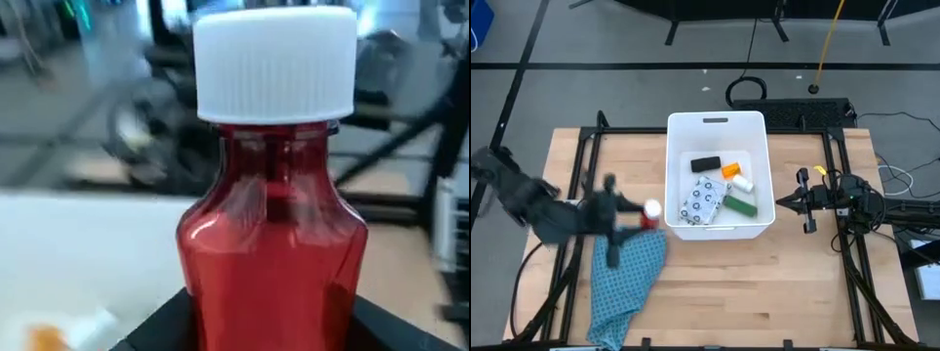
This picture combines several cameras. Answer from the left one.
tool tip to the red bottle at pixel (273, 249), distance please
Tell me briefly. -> That's about 1.4 inches.
